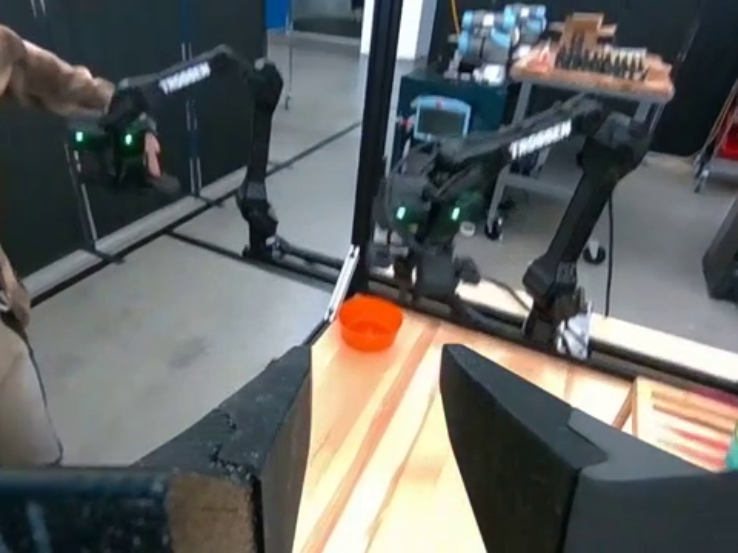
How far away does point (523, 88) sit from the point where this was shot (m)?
2.6m.
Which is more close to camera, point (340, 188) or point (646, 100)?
Point (646, 100).
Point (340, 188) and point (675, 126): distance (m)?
2.6m.
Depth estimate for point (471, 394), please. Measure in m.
0.1m.
